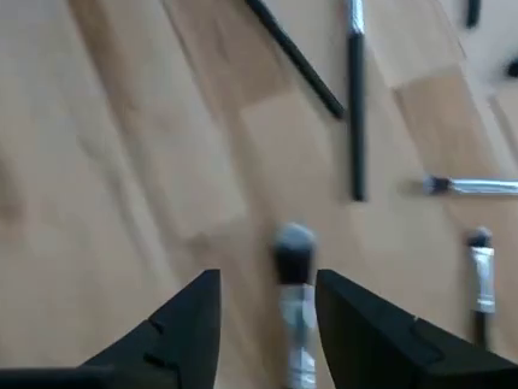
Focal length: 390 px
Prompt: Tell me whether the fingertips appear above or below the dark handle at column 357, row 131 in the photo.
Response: below

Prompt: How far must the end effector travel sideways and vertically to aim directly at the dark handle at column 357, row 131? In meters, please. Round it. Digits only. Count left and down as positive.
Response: (-0.05, -0.03)

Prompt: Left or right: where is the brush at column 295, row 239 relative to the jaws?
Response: right

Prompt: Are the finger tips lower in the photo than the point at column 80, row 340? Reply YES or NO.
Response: NO

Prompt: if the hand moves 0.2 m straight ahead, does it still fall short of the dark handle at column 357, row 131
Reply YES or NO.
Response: NO

